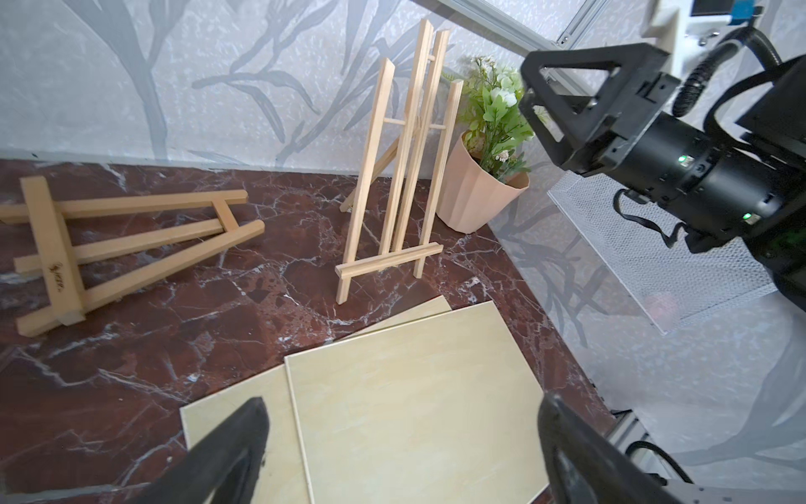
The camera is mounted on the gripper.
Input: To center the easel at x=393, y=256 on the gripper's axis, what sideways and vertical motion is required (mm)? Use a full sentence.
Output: The in-plane displacement from the gripper axis to the easel at x=393, y=256 amounts to 14 mm to the left and 143 mm down.
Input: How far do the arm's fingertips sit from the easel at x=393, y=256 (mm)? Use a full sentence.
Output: The distance from the fingertips to the easel at x=393, y=256 is 400 mm.
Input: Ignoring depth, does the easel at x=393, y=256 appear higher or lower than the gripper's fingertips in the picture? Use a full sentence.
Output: The easel at x=393, y=256 is higher in the picture.
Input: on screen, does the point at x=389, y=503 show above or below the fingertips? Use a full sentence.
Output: The point at x=389, y=503 appears below the fingertips in the photo.
